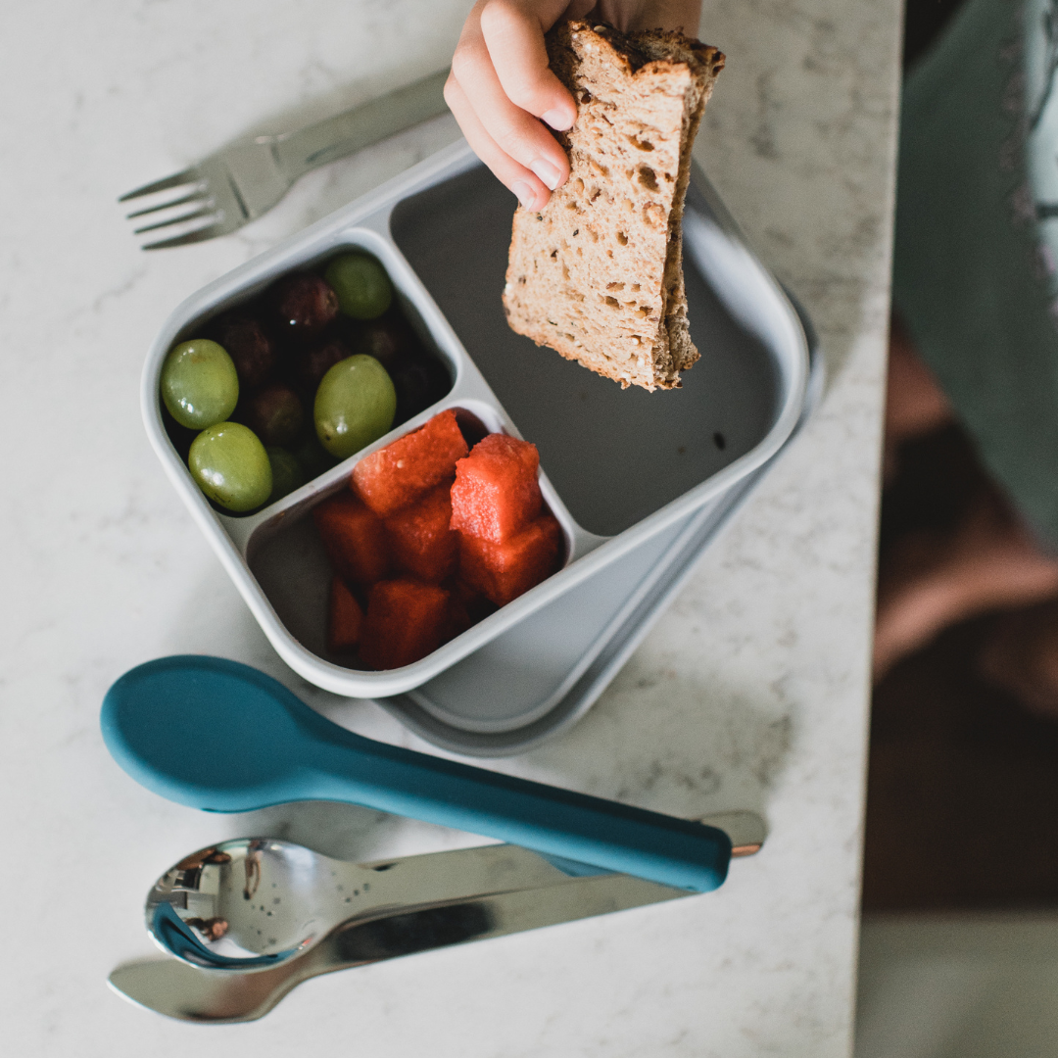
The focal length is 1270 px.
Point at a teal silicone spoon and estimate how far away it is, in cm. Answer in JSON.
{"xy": [325, 761], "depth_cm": 35.4}
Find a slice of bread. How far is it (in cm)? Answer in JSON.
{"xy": [615, 209], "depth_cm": 33.7}
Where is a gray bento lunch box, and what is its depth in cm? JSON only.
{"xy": [544, 400], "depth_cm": 38.8}
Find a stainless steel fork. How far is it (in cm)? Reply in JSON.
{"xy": [276, 166], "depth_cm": 38.8}
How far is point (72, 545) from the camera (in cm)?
38.0
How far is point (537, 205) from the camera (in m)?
0.346
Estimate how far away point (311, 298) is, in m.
0.358
